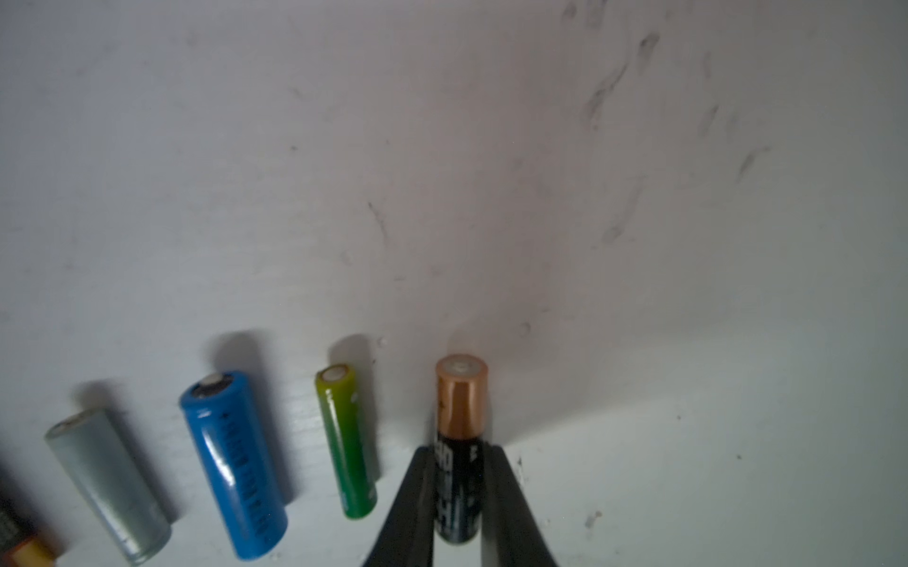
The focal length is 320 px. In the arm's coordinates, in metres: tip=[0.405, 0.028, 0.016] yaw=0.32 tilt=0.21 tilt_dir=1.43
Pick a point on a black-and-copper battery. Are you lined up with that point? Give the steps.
Black-and-copper battery: at (460, 408)
Spot straight below the gripper: (455, 462)
Offset right in the image ~ 0.000 m
Offset up in the image ~ 0.024 m
Image right, in the arm's axes = (cos(yaw), sin(yaw)) = (cos(0.32), sin(0.32)) = (0.949, 0.315)
Image up, in the arm's axes = (-sin(yaw), cos(yaw)) = (-0.315, 0.949)
Move = offset right * image right + offset up * image up = 0.000 * (0.949, 0.315) + 0.024 * (-0.315, 0.949) = (-0.008, 0.023) m
Goal = tip + move = (0.405, 0.028) + (-0.008, 0.023) = (0.397, 0.051) m
Length of the move = sqrt((-0.008)**2 + 0.023**2) = 0.024 m
Lined up (within 0.02 m)? 0.024 >= 0.02, so no
